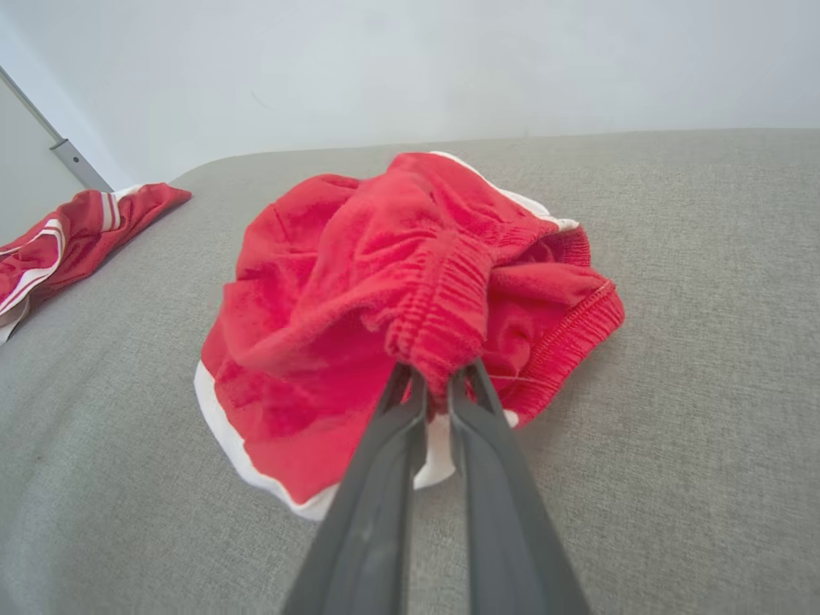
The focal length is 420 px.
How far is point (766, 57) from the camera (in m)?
0.37
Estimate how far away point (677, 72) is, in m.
0.41
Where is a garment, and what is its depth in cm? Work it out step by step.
Position in the image: (31, 267)
Edges: (28, 231), (70, 284)
Apparent size = √((70 - 28)² + (284 - 231)²) = 68 px
Actual size ≈ 6.6 cm
Depth = focal length · actual size / apparent size = 420 · 6.6 / 68 = 40.8 cm
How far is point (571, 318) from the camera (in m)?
0.16
